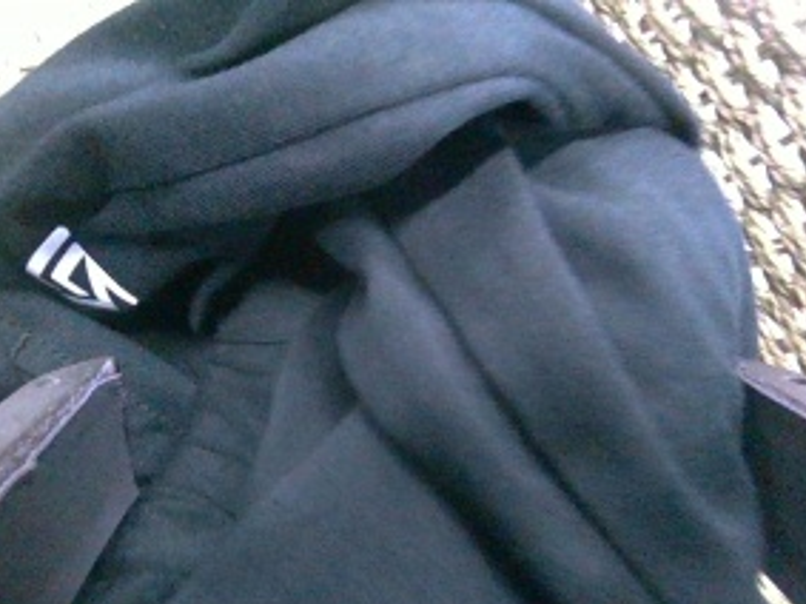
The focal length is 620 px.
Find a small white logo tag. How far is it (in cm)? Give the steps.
Position in the image: (58, 257)
Edge pixels: (42, 246), (105, 308)
Size in pixels = sqrt((105 - 42)^2 + (308 - 246)^2) = 88 px
Actual size: about 1.3 cm
Depth = focal length * actual size / size in pixels = 620 * 1.3 / 88 = 9.2 cm
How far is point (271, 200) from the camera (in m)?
0.080
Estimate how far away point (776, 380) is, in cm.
7.5
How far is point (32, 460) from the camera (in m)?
0.066
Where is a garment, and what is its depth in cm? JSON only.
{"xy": [374, 206], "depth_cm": 7.7}
